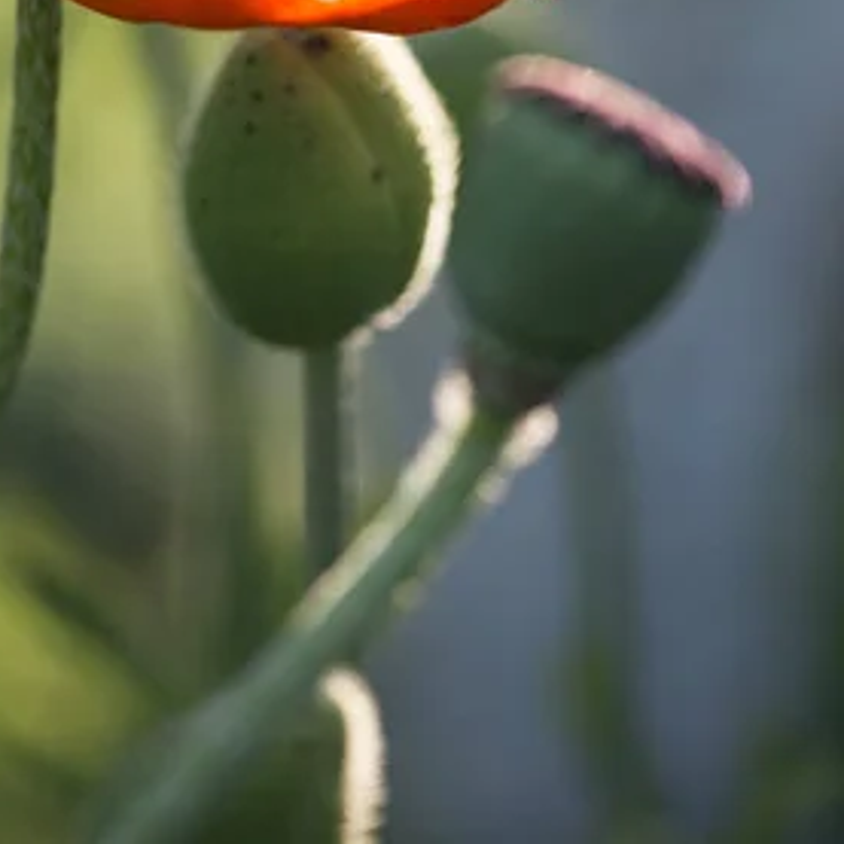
Camera-to-poppy seed pod seen at [574, 223] range?
A) 0.913 m
B) 0.437 m
C) 1.909 m
D) 3.990 m
B
How far back from the lens is the spot at pixel [437, 510]?
A) 0.425 m
B) 0.746 m
A
Does the camera see the spot at pixel [364, 309] at a greater distance than the spot at pixel [105, 202]?
A) Yes
B) No
B
Length of the straight line joining the poppy seed pod seen at [574, 223] and the spot at pixel [437, 510]?
A) 0.034 m
B) 0.011 m
C) 0.020 m
A
I need to know if the spot at pixel [95, 68] is closer than 1.1 m to the camera.
A) Yes
B) No
A
The spot at pixel [105, 202] from the spot at pixel [364, 309], distance?
A) 0.158 m
B) 0.226 m
B
